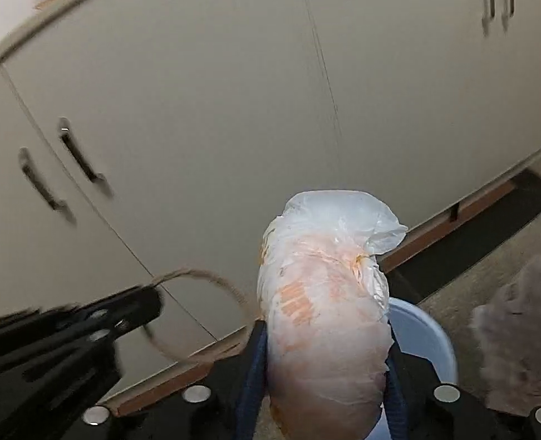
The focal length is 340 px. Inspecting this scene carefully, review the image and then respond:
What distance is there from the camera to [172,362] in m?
0.72

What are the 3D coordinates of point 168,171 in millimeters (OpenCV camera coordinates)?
(-141, -67, 459)

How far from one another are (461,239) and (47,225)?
2.914ft

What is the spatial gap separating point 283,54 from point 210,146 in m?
0.16

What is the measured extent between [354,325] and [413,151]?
23.41 inches

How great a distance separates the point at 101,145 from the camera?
15.64 inches

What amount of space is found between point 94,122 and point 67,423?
388 mm

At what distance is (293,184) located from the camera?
1.819ft

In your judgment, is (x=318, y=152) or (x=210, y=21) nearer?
(x=210, y=21)

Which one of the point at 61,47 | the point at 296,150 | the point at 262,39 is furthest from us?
the point at 296,150

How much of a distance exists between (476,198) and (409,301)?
13.87 inches

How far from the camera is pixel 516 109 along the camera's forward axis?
0.65m

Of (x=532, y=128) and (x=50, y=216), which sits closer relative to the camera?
(x=50, y=216)

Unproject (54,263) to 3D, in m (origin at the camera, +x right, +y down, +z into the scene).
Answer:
(-0.343, 0.060, 0.459)

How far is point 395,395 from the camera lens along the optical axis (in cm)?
7.7

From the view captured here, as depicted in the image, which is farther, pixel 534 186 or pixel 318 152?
pixel 534 186

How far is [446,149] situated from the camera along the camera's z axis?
0.64m

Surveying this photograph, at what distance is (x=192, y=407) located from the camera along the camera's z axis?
70 mm

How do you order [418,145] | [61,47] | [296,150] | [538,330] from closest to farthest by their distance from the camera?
[538,330] → [61,47] → [296,150] → [418,145]

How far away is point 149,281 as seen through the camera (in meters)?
0.56

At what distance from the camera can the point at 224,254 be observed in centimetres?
58.5

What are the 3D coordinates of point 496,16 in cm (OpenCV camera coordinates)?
(41.1, -40.8, 46.7)

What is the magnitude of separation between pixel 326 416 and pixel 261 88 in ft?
1.38
